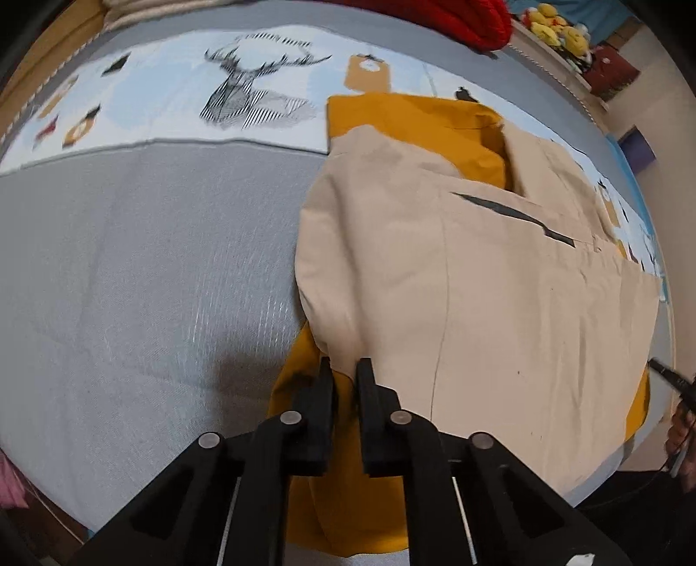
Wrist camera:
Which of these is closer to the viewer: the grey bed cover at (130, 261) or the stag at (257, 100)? The closer one is the grey bed cover.
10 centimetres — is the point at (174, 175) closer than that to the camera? nope
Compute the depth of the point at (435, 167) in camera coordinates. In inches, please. Looks like 7.5 inches.
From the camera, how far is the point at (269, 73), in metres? The depth is 0.229 metres.
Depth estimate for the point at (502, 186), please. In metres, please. About 0.226 metres.
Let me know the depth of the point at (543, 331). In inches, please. It's about 5.8 inches away.
